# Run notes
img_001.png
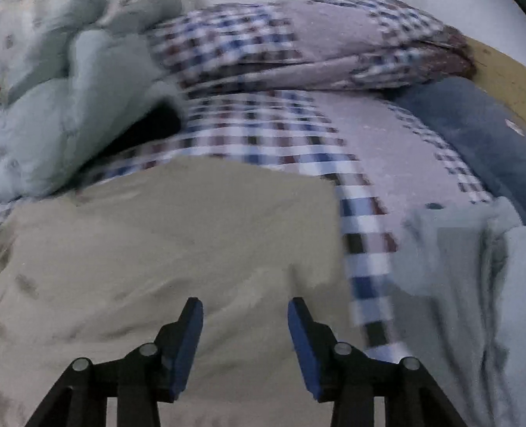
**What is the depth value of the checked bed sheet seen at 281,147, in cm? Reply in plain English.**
Estimated at 35.5cm.

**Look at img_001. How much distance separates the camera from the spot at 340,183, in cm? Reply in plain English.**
29.9cm.

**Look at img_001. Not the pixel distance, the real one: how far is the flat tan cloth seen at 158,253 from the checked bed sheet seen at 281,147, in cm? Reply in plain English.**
Just about 23.5cm.

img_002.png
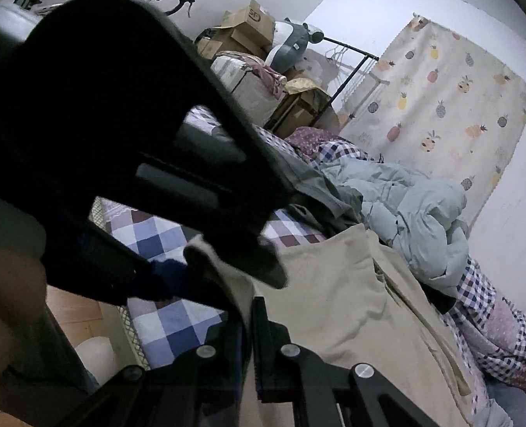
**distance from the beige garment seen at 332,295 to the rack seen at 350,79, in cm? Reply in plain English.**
About 177.3cm apart.

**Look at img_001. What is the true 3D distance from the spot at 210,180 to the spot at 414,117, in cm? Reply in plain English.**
Roughly 62.4cm.

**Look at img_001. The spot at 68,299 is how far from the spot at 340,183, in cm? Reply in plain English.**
Just about 34.7cm.

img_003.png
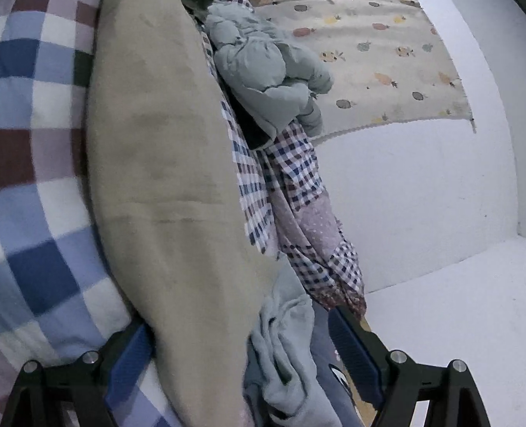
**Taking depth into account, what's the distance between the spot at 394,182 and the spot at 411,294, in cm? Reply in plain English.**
About 71.9cm.

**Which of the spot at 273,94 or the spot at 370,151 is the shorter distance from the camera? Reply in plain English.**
Should be the spot at 273,94.

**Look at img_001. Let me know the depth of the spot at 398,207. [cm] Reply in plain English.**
27.8cm from the camera.

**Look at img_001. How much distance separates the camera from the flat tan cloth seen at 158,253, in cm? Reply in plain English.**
About 21.8cm from the camera.

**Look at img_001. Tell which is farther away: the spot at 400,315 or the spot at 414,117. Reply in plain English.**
Farther: the spot at 414,117

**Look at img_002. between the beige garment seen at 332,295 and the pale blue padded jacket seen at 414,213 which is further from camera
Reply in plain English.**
I think the pale blue padded jacket.

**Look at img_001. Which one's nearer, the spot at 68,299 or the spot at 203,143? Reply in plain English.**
That would be the spot at 68,299.

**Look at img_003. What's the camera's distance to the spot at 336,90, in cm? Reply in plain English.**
Maybe 127.7cm.

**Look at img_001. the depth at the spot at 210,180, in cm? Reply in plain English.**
Looks like 28.8cm.

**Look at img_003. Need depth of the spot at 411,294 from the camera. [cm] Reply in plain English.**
The depth is 127.2cm.

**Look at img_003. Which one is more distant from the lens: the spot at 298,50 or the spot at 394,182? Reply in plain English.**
It's the spot at 394,182.

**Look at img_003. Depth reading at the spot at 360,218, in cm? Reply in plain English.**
About 138.7cm.

